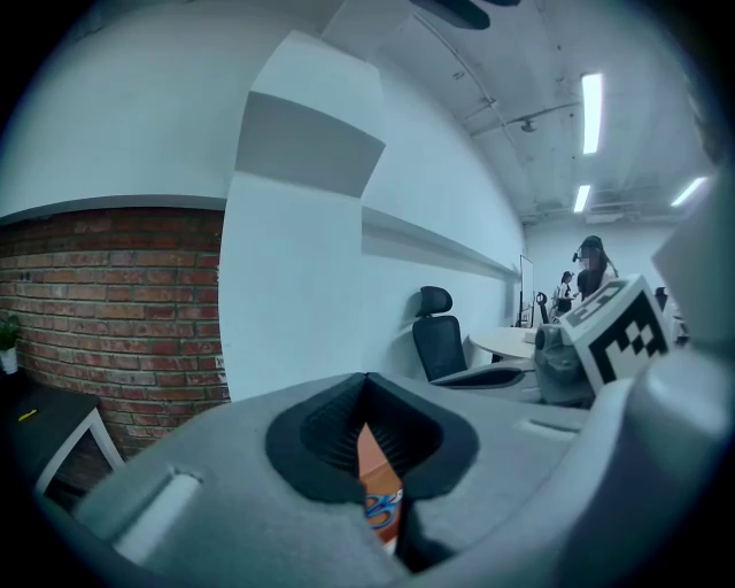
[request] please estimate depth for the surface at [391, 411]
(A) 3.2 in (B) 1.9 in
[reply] (A) 3.2 in
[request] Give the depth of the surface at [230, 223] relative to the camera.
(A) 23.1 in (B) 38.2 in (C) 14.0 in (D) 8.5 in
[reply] (C) 14.0 in
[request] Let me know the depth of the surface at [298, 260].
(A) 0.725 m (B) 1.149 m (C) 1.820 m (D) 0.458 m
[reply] (D) 0.458 m
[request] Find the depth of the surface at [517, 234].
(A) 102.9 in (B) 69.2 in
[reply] (A) 102.9 in
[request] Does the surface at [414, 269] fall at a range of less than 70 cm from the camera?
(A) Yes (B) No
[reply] (B) No
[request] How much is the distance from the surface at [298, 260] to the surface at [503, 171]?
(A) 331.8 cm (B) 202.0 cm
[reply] (A) 331.8 cm
